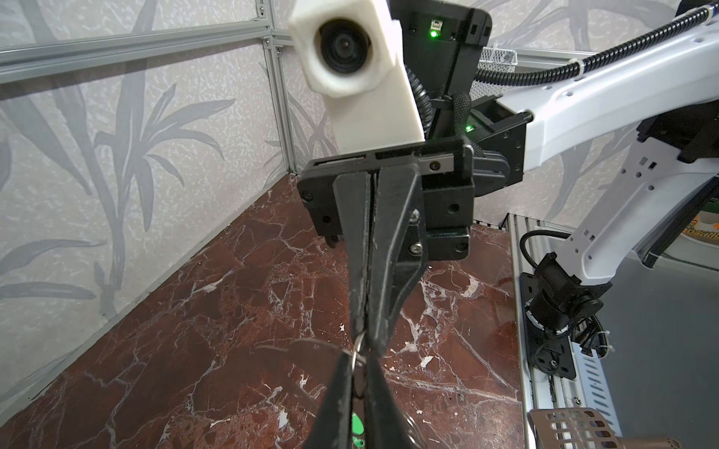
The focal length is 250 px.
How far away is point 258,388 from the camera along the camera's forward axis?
0.40 metres

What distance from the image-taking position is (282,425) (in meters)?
0.37

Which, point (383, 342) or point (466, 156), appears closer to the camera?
point (383, 342)

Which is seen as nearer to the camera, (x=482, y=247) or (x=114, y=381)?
(x=114, y=381)

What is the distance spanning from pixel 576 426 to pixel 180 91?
88.0 cm

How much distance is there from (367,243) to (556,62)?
627 millimetres

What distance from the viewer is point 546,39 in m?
0.50

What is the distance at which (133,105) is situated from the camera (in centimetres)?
45.7

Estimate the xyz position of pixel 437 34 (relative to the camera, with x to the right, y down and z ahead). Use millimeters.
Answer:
(51, -113, 161)

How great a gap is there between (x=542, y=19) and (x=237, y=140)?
0.74 metres

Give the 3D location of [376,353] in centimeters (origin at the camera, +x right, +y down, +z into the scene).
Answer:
(0.7, 4.7, 9.7)

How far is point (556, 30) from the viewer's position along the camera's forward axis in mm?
490

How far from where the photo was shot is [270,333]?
466 millimetres

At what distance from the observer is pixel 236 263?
0.58 meters

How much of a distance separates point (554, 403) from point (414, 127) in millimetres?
495

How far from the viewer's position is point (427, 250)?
15.4 cm

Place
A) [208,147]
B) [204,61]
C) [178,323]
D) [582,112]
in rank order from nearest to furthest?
[582,112]
[178,323]
[204,61]
[208,147]
